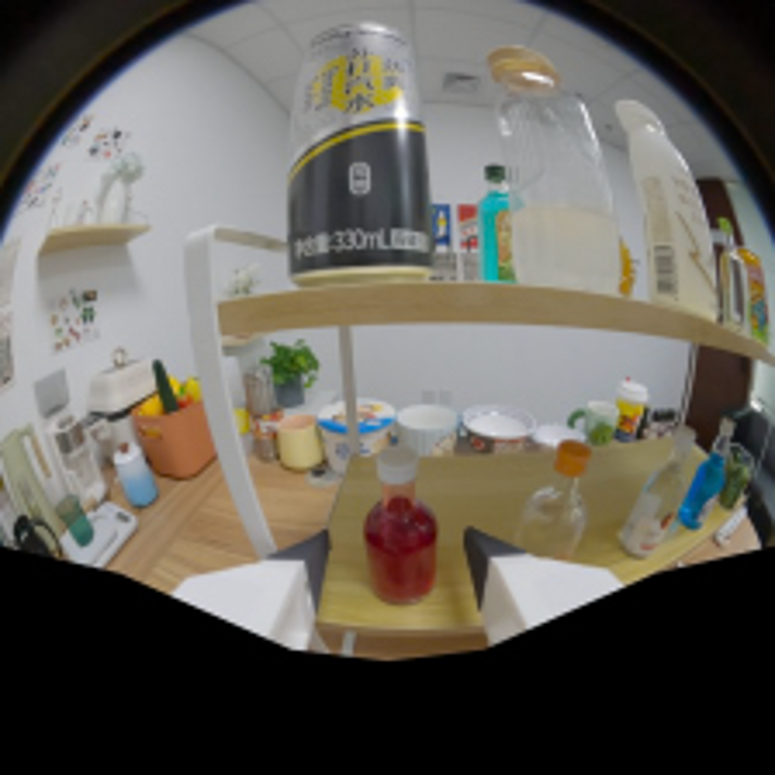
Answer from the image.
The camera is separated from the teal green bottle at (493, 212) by 18cm.
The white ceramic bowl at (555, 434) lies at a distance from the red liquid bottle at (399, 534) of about 60cm.
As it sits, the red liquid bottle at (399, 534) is 10cm tall.
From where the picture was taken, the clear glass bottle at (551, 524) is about 12cm away.
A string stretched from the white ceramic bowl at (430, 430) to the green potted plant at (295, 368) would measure 92cm.
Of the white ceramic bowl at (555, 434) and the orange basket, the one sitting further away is the white ceramic bowl.
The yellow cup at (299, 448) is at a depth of 54cm.
